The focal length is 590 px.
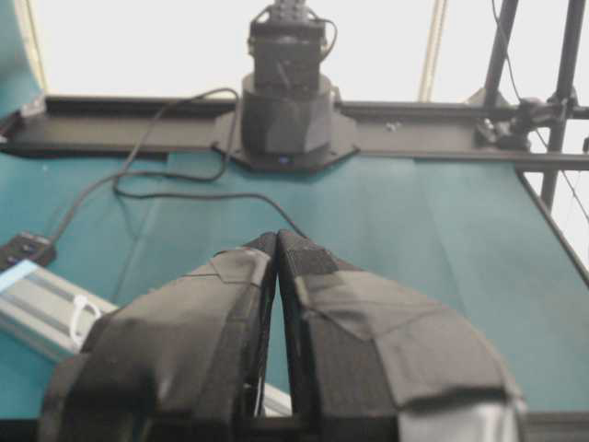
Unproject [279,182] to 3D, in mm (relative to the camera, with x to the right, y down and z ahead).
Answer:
(-5, -42, 735)

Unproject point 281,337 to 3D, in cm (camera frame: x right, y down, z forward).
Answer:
(-0.2, 10.6, 51.6)

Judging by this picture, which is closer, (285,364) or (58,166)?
(285,364)

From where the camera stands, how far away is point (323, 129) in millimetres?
768

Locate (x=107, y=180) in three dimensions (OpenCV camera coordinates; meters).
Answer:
(-0.220, -0.044, 0.731)

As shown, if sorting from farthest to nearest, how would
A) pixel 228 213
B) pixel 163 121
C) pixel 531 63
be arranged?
1. pixel 531 63
2. pixel 163 121
3. pixel 228 213

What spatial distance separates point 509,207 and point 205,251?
1.199 ft

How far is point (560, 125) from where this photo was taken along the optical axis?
822mm

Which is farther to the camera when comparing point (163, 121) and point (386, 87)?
point (386, 87)

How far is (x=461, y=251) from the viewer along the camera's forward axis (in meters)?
0.63

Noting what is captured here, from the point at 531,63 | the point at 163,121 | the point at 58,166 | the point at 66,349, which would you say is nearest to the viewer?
the point at 66,349

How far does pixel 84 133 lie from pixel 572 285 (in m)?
0.65

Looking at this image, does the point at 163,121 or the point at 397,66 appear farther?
the point at 397,66

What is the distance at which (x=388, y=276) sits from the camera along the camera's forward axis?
1.935 ft

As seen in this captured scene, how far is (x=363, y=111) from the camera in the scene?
0.91 metres

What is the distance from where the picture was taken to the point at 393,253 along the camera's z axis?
62.1 centimetres

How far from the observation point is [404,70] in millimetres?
1351

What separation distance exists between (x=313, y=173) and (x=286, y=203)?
0.257 ft

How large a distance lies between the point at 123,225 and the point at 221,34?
0.76 m

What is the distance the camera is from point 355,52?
1.33m

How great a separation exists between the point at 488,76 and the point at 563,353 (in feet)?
1.61

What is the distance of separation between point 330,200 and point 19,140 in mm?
441

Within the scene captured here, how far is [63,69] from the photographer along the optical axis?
1.34 m
